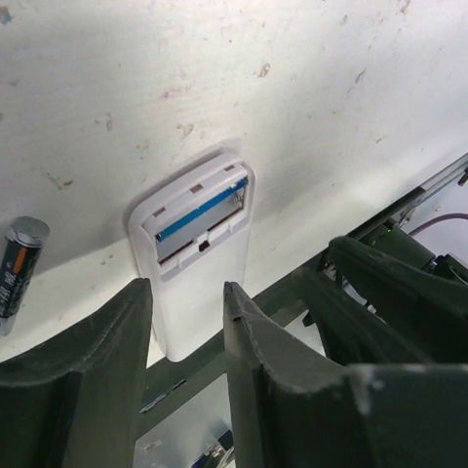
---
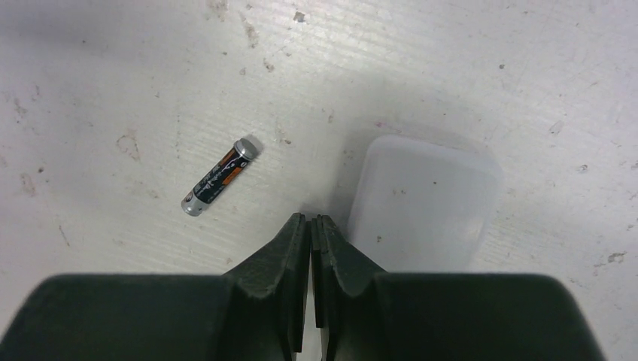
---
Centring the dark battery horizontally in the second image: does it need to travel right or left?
right
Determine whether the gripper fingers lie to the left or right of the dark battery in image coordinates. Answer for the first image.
right
